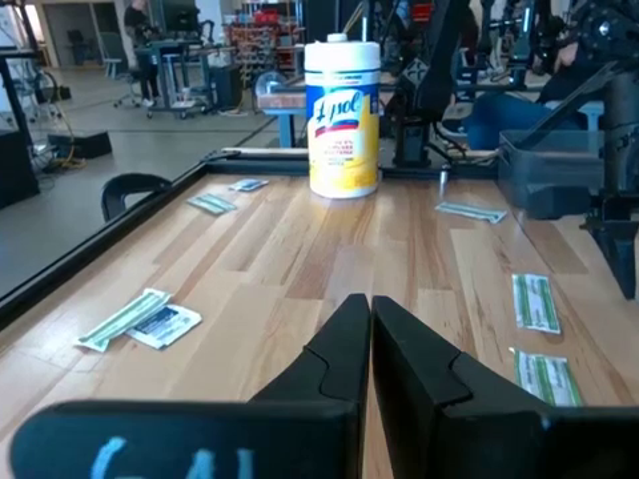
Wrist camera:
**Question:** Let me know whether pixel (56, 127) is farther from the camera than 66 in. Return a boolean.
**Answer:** true

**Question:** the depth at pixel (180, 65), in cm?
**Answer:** 463.3 cm, roughly.

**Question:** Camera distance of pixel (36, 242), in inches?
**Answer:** Roughly 96.9 in.

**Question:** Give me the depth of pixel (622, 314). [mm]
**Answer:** About 366 mm from the camera.

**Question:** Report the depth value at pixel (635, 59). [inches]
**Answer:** I'd say 13.7 in.

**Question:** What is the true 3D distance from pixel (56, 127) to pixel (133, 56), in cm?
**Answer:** Around 138.3 cm, point to point.

